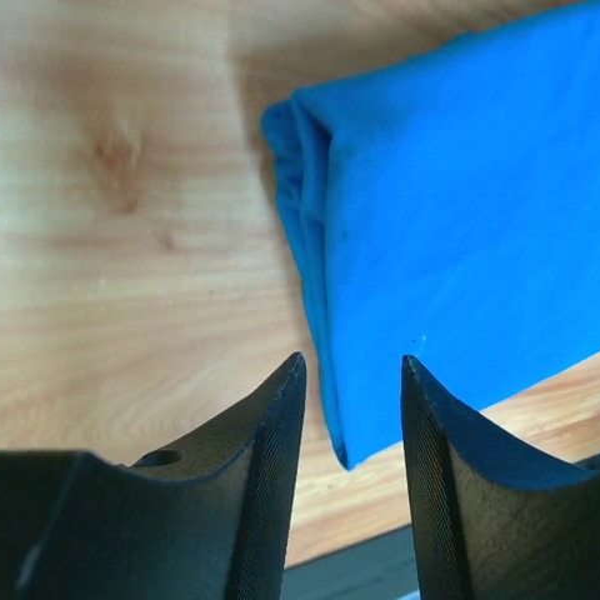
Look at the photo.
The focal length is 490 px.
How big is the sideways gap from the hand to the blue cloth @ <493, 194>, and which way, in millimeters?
58 millimeters to the right.
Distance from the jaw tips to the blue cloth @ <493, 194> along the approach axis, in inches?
3 inches.
